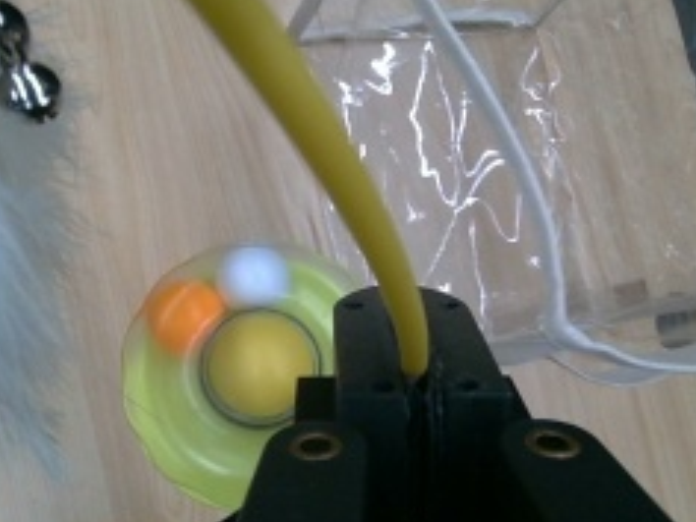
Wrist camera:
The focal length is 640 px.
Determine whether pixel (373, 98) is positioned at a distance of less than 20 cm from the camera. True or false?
false
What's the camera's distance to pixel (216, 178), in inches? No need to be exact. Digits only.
16
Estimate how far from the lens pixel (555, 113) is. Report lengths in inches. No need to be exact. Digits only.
20
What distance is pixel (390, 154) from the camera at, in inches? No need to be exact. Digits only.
18
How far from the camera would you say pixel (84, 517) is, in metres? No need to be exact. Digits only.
0.36
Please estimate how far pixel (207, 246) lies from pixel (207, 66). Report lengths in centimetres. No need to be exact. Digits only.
12
